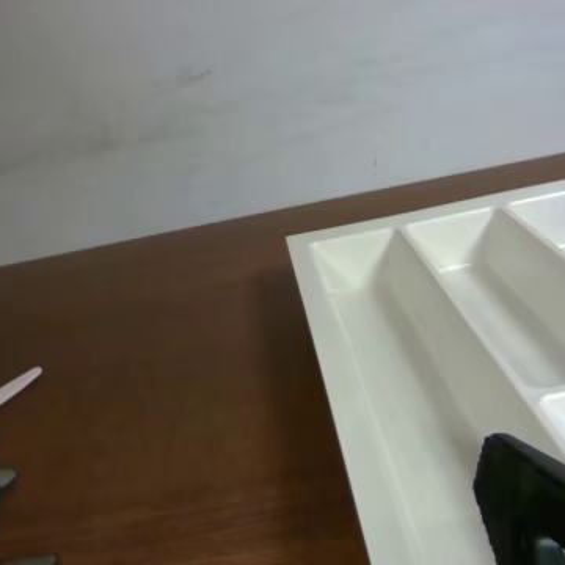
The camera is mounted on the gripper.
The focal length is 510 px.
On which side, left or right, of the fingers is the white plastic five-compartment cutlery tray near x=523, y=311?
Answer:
Right
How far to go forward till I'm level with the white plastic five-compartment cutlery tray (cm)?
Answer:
25 cm
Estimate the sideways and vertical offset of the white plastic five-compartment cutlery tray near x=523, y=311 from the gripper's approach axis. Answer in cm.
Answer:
Right 20 cm / down 11 cm
